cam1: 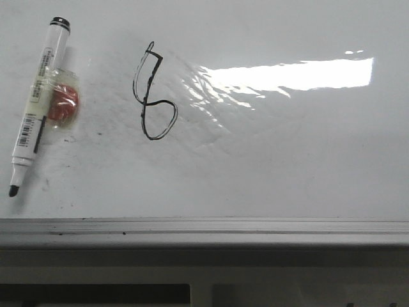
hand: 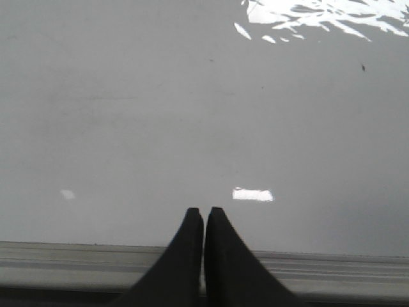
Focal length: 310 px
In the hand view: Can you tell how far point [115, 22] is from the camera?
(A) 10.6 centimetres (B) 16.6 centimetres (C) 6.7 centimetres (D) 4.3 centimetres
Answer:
(B)
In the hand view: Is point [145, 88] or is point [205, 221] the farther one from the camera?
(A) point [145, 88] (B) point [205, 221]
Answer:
(A)
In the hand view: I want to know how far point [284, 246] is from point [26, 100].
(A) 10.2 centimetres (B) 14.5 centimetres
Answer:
(B)
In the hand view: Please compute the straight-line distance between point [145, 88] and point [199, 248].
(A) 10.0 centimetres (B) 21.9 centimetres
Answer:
(A)
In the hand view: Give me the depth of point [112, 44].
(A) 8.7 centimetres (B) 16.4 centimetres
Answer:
(B)
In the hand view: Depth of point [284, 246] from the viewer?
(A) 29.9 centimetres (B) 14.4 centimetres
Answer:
(B)
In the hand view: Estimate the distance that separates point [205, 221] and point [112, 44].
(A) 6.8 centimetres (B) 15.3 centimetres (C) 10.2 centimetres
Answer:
(C)
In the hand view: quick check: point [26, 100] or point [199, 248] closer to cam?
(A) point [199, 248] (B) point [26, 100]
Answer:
(A)
